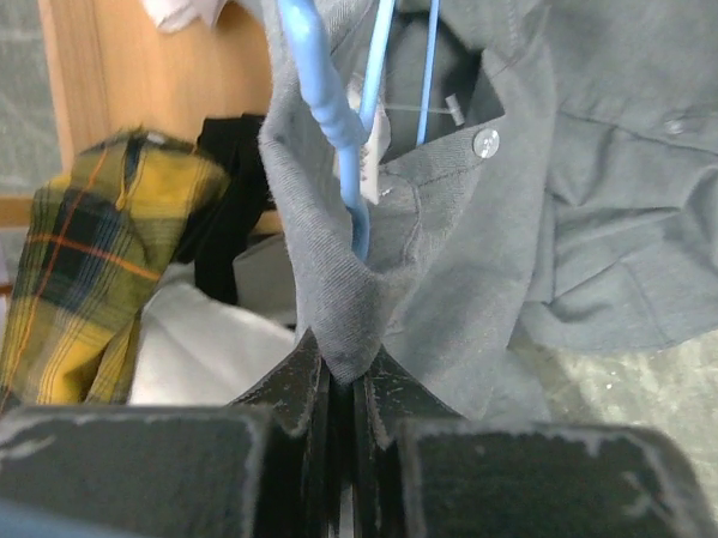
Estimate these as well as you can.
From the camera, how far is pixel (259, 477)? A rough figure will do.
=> Pixel (259, 477) sits about 3 centimetres away.
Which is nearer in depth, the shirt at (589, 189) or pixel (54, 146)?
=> The shirt at (589, 189) is closer to the camera.
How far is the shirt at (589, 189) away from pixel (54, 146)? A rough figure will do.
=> My estimate is 50 centimetres.
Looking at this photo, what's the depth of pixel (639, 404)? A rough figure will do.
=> I'd say 35 centimetres.
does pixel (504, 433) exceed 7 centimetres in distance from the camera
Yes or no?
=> No.
